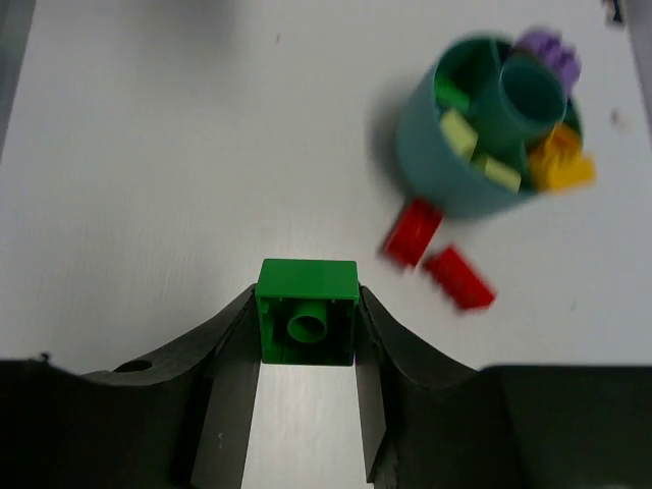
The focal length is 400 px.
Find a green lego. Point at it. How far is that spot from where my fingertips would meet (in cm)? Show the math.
Where the fingertips would meet: at (309, 295), depth ≈ 14.9 cm
Green lego: at (307, 297), depth ≈ 12.1 cm
Forward = object depth − fingertip depth = 12.1 − 14.9 = -2.8 cm
Right of the fingertips ≈ 0.1 cm
Down from the fingertips ≈ -0.2 cm
Straight-line distance = √(forward² + right² + down²) = √((-2.8)² + 0.1² + (-0.2)²) = 2.8 cm
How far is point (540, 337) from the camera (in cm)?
39.4
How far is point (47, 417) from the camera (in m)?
0.037
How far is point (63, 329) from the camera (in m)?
0.284
